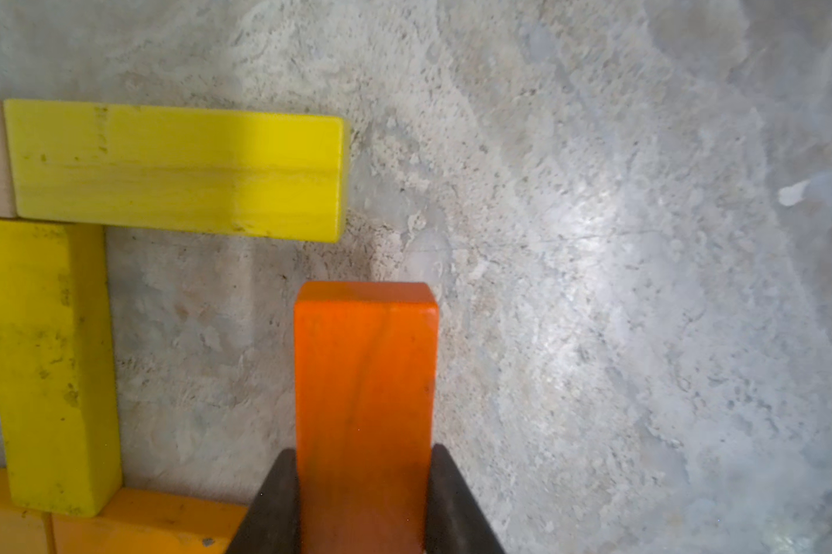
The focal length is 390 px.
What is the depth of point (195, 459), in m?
0.13
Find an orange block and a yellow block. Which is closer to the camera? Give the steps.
Orange block: pixel (364, 326), depth ≈ 7.7 cm
Yellow block: pixel (235, 172), depth ≈ 9.9 cm
Compare the depths: 7.7 < 9.9
Closer to the camera: orange block
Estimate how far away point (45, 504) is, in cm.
12.6
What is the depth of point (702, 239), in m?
0.10
